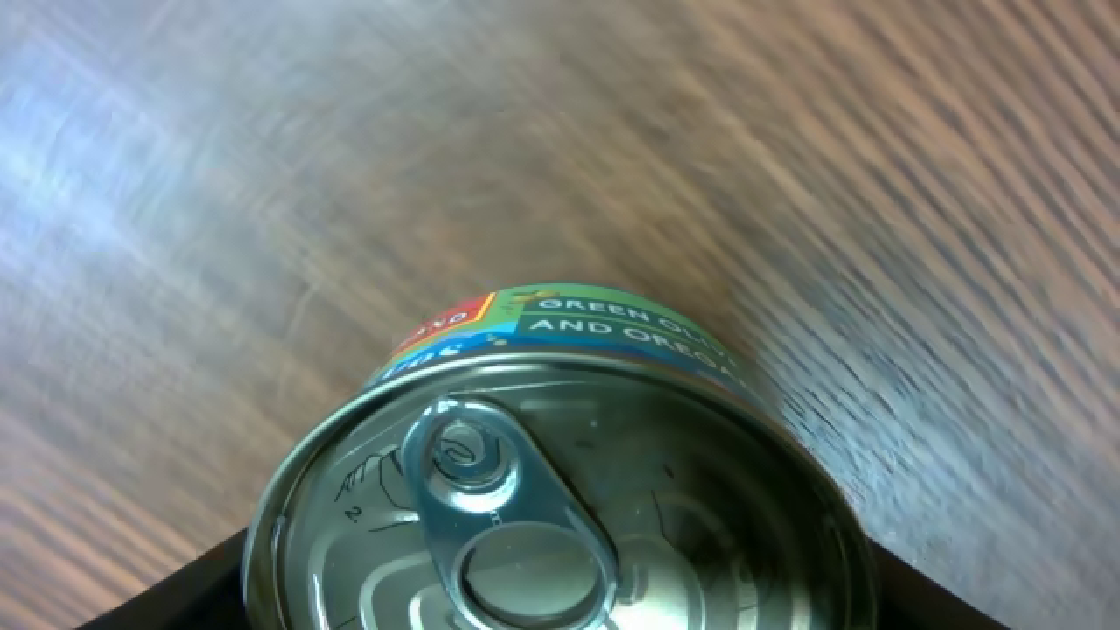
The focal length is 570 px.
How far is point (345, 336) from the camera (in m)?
0.094
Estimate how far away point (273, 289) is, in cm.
9.2
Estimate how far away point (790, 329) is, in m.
0.089
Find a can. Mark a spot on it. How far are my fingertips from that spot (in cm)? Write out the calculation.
Where the fingertips would meet: at (553, 521), depth ≈ 9.5 cm
Can: at (553, 480), depth ≈ 6.8 cm
Forward = object depth - fingertip depth = 6.8 - 9.5 = -2.7 cm
Right of the fingertips ≈ 0.0 cm
Down from the fingertips ≈ -1.5 cm
Total distance = √(forward² + right² + down²) = √((-2.7)² + 0.0² + (-1.5)²) = 3.1 cm
